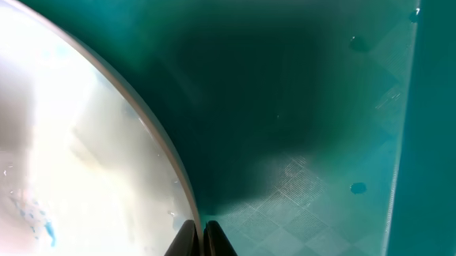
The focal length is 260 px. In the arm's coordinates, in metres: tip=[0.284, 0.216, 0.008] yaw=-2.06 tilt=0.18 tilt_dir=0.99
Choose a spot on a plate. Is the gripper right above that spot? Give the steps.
Plate: pixel (52, 157)
Spot straight below the gripper: (205, 214)
Gap right in the picture ≈ -0.064 m
Gap up in the picture ≈ 0.020 m
Picture right, in the arm's axes = (cos(yaw), sin(yaw)) = (cos(-2.06), sin(-2.06)) = (-0.470, -0.883)
Picture up, in the arm's axes = (-sin(yaw), cos(yaw)) = (0.883, -0.470)
Move = gap right × picture right + gap up × picture up = -0.064 × (-0.470, -0.883) + 0.020 × (0.883, -0.470) = (0.048, 0.047) m
Target = tip + move = (0.284, 0.216) + (0.048, 0.047) = (0.332, 0.263) m
Length of the move = √(0.048² + 0.047²) = 0.067 m
Lined up (within 0.02 m)? 0.067 ≥ 0.02, so no
